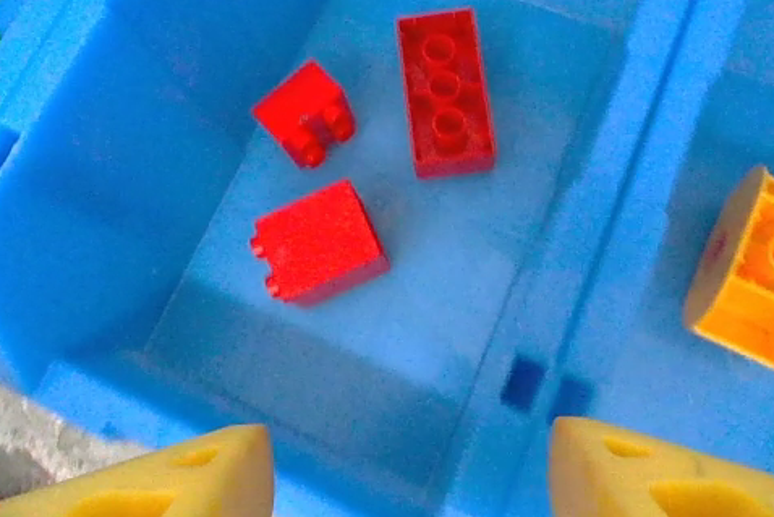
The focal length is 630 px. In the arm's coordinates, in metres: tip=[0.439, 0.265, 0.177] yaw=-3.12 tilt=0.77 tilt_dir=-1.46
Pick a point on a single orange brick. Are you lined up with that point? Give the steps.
Single orange brick: at (773, 264)
Spot straight below the gripper: (448, 436)
Gap right in the image ≈ 0.106 m
Gap up in the image ≈ 0.050 m
Image right, in the arm's axes = (cos(yaw), sin(yaw)) = (cos(-3.12), sin(-3.12)) = (-1.000, -0.022)
Image up, in the arm's axes = (-sin(yaw), cos(yaw)) = (0.022, -1.000)
Move = gap right * image right + gap up * image up = 0.106 * (-1.000, -0.022) + 0.050 * (0.022, -1.000) = (-0.105, -0.052) m
New position = tip + move = (0.439, 0.265) + (-0.105, -0.052) = (0.334, 0.213) m
Length of the move = sqrt((-0.105)^2 + (-0.052)^2) = 0.117 m
Lined up (within 0.02 m)? 0.117 >= 0.02, so no
